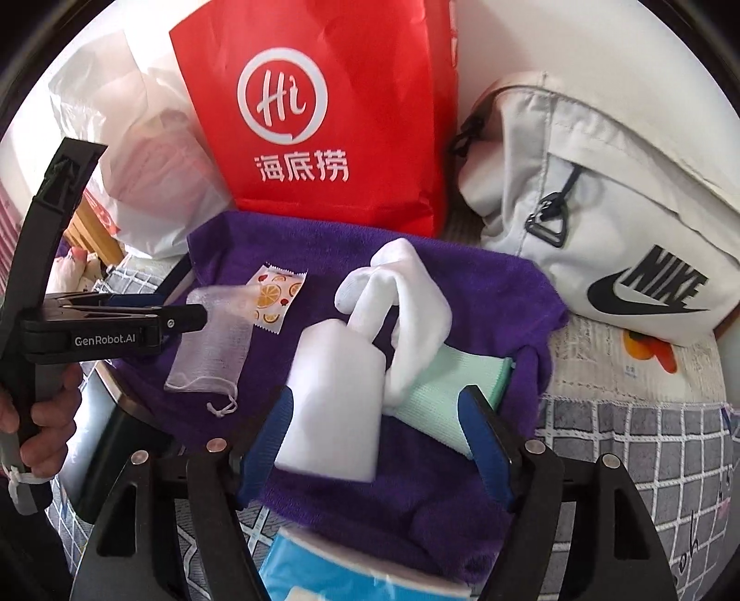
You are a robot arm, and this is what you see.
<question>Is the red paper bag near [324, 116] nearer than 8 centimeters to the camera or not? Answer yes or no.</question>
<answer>no</answer>
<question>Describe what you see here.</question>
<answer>Several small items, including a white block, a twisted white cloth, a mesh pouch and a small printed sachet, lie on a purple cloth. Behind them are a red paper bag, a white plastic bag and a pale bag with a black logo. Black gripper jaws reach in from the bottom, and a hand holds another black device at the left.</answer>
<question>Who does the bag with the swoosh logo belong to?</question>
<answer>I can't tell from the photo who owns it.</answer>
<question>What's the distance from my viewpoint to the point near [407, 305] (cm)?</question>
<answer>15.6 centimeters</answer>
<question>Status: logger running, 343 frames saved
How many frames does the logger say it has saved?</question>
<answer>343 frames</answer>
